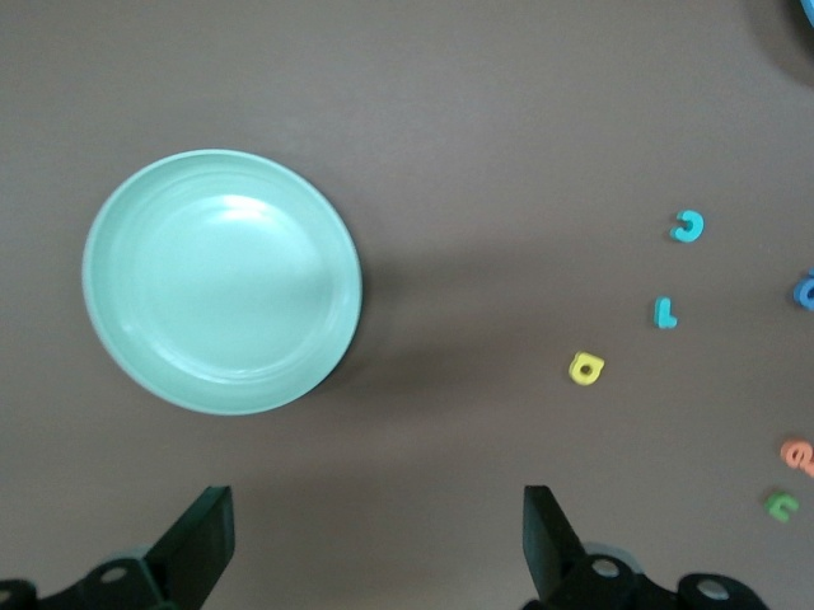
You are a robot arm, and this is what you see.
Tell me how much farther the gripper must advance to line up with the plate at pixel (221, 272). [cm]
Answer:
The forward offset of the plate at pixel (221, 272) from the gripper's fingertips along the approach axis is 22.0 centimetres.
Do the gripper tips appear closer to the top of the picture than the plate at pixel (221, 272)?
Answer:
No.
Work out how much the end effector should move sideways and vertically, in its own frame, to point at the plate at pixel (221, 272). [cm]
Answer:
The sideways and vertical offset from the gripper's axis to the plate at pixel (221, 272) is 13.5 centimetres left and 7.2 centimetres up.
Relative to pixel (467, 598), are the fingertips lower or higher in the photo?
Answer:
The fingertips are higher in the photo.
